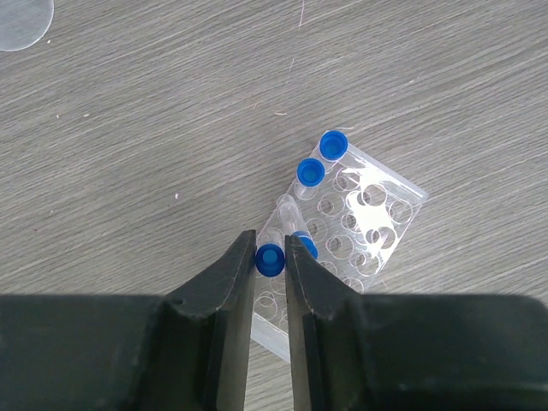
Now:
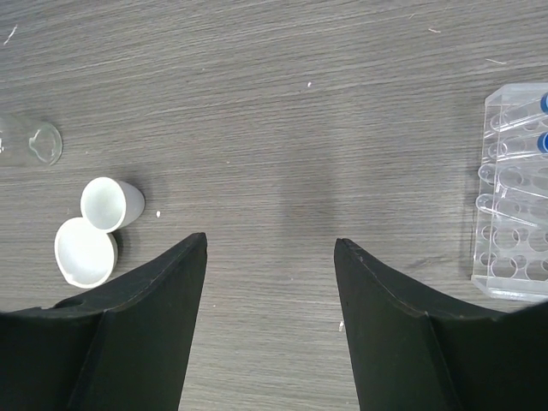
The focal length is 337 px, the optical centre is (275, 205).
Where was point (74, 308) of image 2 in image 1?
on the gripper
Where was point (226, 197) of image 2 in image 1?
hidden
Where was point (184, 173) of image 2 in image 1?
hidden
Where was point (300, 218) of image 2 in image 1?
hidden
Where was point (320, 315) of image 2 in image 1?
out of view
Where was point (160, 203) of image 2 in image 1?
hidden
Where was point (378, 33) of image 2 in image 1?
[229, 128]
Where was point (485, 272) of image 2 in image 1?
hidden
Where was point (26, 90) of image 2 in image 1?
out of view
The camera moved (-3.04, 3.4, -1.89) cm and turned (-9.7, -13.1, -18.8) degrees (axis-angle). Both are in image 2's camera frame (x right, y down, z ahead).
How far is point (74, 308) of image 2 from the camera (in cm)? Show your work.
In image 1: it moves with the camera, so can't triangulate
Depth by eye ≈ 6.8 cm
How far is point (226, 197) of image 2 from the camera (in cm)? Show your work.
In image 1: hidden, so can't triangulate
Depth by eye ≈ 28.7 cm
